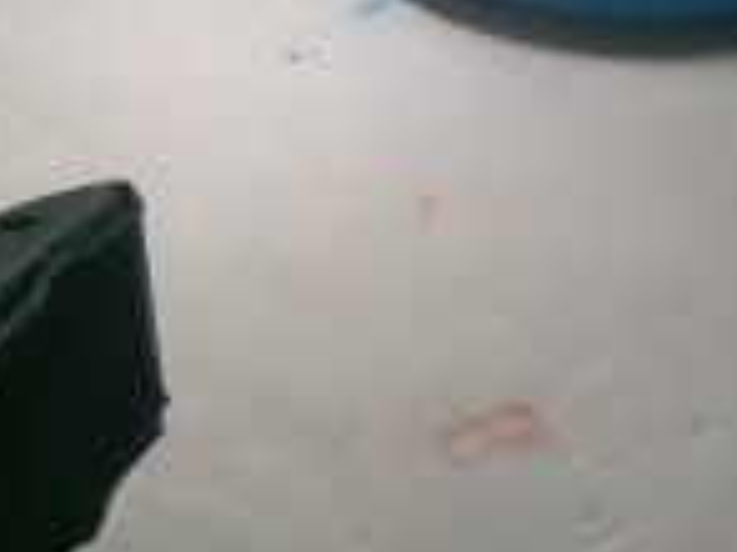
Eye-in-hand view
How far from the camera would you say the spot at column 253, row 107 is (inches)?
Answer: 8.1in
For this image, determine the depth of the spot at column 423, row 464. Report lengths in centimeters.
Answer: 15.0cm
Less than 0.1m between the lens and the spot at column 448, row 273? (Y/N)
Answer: N
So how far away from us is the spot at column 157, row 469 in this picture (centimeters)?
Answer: 15.5cm
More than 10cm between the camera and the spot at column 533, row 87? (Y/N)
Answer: Y
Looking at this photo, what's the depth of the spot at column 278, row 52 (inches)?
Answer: 8.5in
